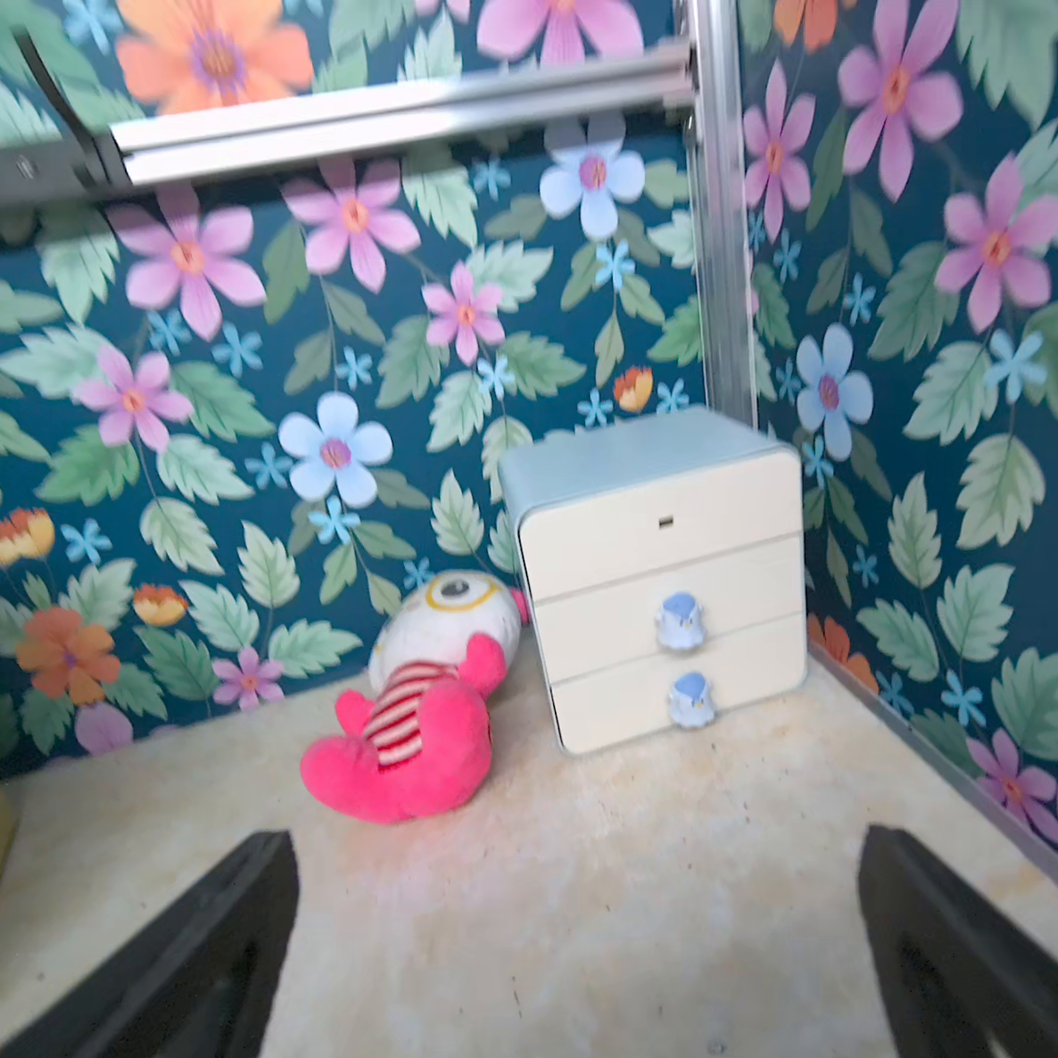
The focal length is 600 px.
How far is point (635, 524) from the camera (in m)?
0.353
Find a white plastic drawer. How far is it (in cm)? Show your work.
Pixel: (596, 541)
Edges: (522, 559), (799, 487)
Size in pixels = sqrt((799 - 522)**2 + (559 - 487)**2) = 286 px
Actual size ~ 17.0 cm
Distance = focal length * actual size / size in pixels = 600 * 17.0 / 286 = 35.7 cm
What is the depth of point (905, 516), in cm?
38.6
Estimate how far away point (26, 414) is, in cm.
44.9
